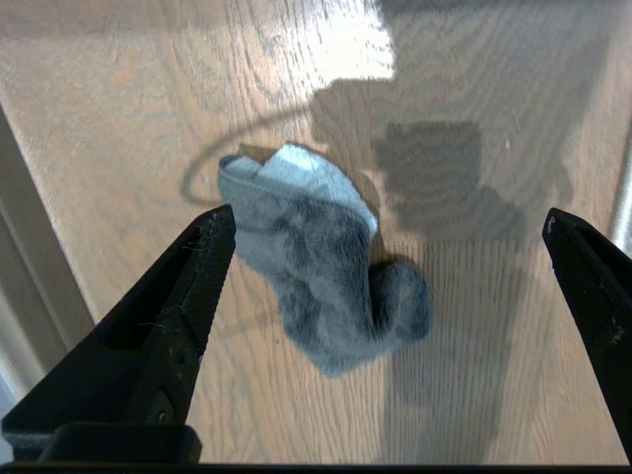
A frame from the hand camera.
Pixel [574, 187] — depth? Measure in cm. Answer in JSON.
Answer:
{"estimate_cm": 25.6}
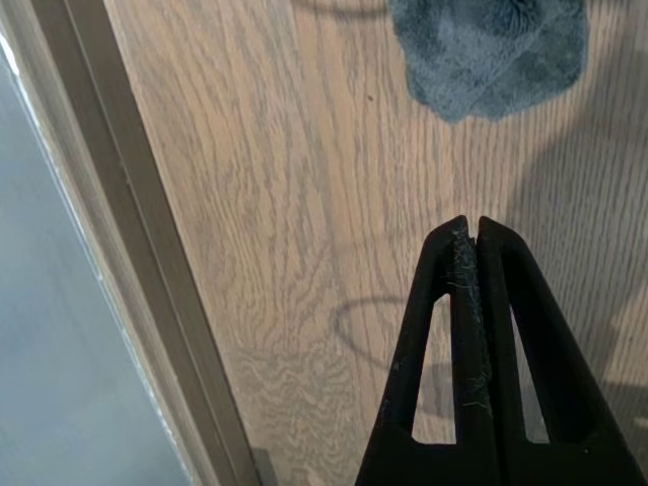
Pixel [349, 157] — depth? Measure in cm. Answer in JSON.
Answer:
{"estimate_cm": 44.1}
